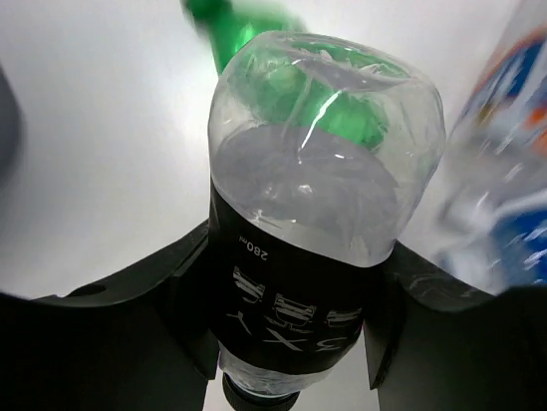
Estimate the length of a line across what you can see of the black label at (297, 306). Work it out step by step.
Actual size: about 4.4 cm
Endpoints: (211, 264), (357, 335)
Size in the image = sqrt((357 - 211)^2 + (335 - 264)^2) = 162 px
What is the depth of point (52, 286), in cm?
29.2
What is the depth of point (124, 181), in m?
0.29
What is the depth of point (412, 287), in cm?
7.6
